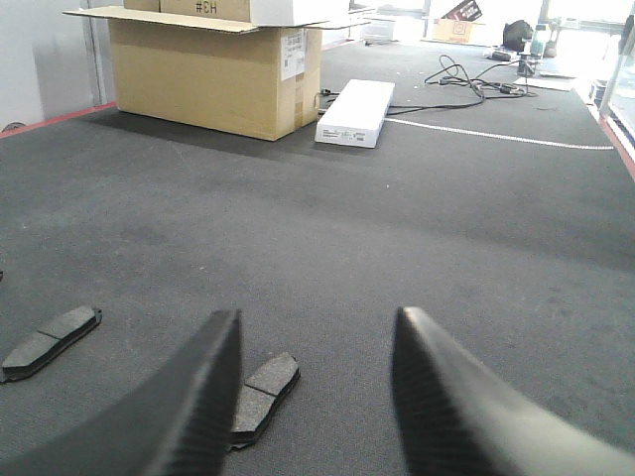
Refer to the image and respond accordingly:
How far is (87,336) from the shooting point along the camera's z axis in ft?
1.638

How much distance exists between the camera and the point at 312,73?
1211 millimetres

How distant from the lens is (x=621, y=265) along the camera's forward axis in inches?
27.45

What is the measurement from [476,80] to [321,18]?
118.0cm

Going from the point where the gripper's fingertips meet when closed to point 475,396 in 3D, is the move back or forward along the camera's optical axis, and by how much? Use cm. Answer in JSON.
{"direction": "back", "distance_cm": 4.2}

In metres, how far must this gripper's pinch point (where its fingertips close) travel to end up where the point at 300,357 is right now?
0.384

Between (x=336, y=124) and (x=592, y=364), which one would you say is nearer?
(x=592, y=364)

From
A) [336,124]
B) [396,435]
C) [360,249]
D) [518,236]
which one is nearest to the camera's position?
[396,435]

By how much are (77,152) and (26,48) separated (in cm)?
34.0

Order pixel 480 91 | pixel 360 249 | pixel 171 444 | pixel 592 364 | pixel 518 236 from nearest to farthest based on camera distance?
pixel 171 444, pixel 592 364, pixel 360 249, pixel 518 236, pixel 480 91

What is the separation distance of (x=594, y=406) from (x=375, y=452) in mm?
217

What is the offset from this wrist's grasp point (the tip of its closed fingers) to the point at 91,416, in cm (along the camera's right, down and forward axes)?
(-18.7, 13.2, 29.3)

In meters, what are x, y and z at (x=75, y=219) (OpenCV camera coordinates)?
(-0.351, -0.004, 0.723)

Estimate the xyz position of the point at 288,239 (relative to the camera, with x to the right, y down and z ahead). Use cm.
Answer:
(-4.0, 2.4, 70.6)

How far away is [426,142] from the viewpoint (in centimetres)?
118.2

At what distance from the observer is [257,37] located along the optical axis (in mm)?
1019

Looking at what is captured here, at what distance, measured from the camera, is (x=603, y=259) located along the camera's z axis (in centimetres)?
70.9

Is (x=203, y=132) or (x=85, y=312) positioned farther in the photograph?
(x=203, y=132)

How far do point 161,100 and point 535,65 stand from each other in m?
1.924

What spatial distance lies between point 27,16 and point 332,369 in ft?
3.573

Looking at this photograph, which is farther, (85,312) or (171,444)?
(85,312)

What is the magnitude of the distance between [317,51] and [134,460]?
123.6cm

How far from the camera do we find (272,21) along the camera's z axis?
37.31 inches

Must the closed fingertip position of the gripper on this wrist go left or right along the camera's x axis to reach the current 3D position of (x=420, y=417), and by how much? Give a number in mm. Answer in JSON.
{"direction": "right", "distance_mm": 20}

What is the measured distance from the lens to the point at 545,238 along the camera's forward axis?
758mm

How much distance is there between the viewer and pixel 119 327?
0.514m

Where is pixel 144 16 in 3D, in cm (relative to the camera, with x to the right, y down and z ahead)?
(-35.6, -43.0, 102.6)
